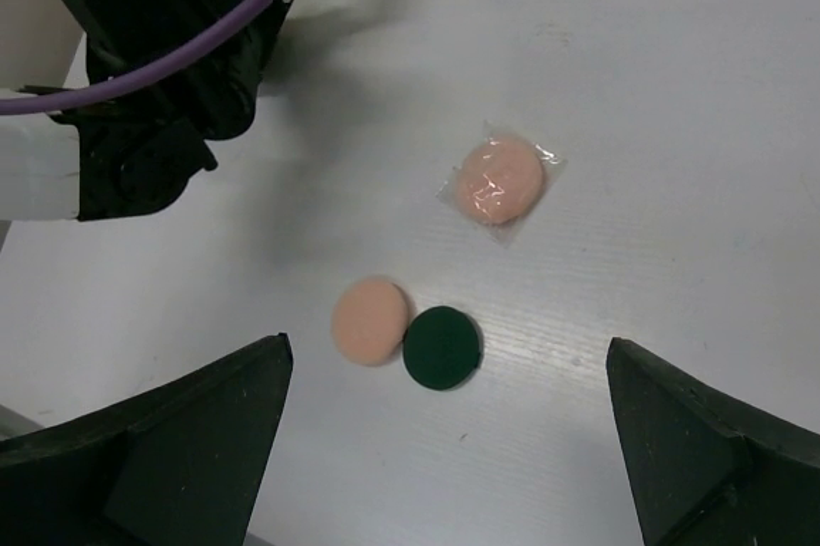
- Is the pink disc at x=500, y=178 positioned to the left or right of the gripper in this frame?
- Right.
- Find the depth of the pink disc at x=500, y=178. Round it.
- Roughly 36 centimeters.
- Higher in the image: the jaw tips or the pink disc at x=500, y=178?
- The pink disc at x=500, y=178.
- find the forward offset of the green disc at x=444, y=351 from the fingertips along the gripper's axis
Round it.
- Roughly 11 centimeters.
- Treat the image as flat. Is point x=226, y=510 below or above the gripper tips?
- Below.
